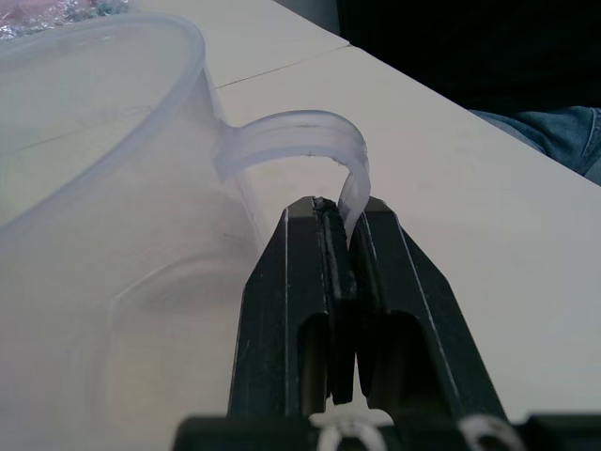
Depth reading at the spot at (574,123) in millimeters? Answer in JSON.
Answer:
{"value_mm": 562}
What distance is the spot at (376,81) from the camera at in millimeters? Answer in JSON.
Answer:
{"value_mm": 265}
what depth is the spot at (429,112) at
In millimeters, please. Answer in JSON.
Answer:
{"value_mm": 226}
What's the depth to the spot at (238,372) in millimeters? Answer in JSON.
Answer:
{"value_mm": 51}
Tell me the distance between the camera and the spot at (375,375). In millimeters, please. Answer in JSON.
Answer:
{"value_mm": 60}
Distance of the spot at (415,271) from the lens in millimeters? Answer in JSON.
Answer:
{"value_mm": 61}
